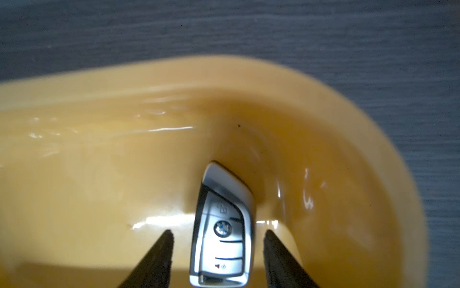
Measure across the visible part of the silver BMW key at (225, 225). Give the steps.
Physical span ≈ 3.3 cm
Edge pixels: (194, 223), (253, 228)
Apparent span = √((253 − 194)² + (228 − 223)²) = 59 px
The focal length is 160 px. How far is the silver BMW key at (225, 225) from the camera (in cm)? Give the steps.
Depth = focal length × physical span / apparent span = 160 × 3.3 / 59 = 8.9 cm
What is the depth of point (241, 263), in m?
0.092
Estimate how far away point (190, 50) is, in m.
0.092
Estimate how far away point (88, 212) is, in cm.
11.7
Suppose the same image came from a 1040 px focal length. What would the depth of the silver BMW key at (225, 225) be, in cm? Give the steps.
Depth = focal length × physical span / apparent span = 1040 × 3.3 / 59 = 58.2 cm
